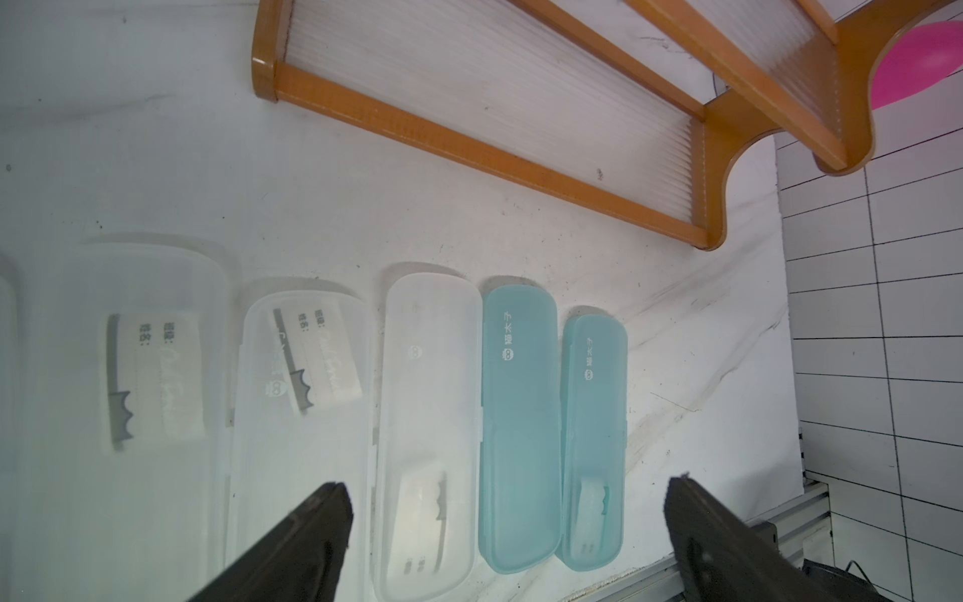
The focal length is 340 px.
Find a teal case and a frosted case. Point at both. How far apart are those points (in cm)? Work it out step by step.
Teal case: at (519, 504), depth ≈ 27.9 cm
Frosted case: at (426, 498), depth ≈ 25.6 cm
Difference across the image ≈ 7.4 cm
Depth difference = 27.9 − 25.6 = 2.3 cm
Distance = √(difference across the image² + depth difference²) = √(7.4² + 2.3²) = 7.7 cm
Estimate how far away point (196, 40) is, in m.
0.210
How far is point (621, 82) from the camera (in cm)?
39.6
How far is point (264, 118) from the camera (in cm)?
22.5
